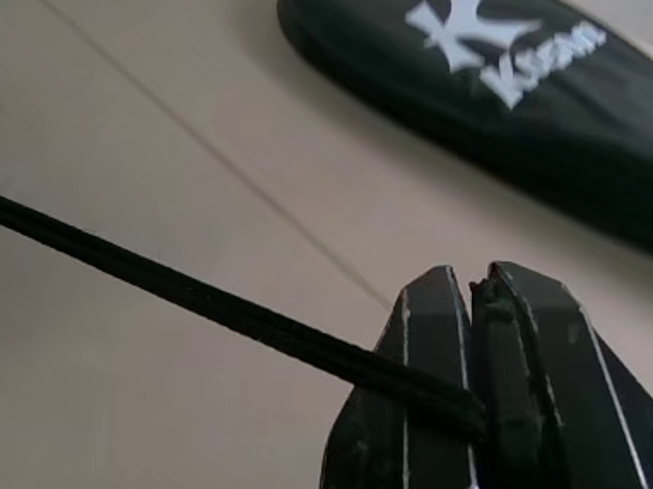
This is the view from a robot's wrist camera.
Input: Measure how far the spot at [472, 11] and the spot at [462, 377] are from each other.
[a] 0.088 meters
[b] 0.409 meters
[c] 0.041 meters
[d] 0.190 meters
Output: b
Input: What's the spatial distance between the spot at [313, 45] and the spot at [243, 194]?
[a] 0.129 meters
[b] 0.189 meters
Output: a
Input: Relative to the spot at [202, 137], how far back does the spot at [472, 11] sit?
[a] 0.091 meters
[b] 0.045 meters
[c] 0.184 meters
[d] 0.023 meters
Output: a
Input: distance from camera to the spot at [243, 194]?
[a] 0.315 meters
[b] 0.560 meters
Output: a
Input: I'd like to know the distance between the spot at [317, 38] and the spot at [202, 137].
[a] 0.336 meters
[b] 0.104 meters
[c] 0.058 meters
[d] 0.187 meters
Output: b
